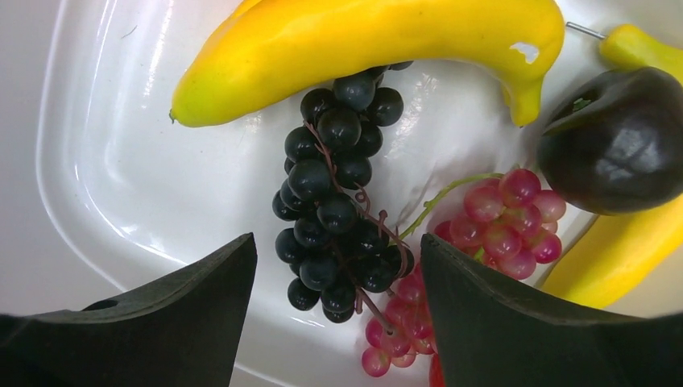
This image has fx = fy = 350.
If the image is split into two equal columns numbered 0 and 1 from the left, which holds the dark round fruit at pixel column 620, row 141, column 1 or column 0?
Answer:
Column 1
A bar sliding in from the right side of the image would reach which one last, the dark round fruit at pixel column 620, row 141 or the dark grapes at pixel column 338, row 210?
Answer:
The dark grapes
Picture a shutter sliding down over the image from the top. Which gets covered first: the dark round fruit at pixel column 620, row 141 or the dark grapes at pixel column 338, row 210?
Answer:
The dark round fruit
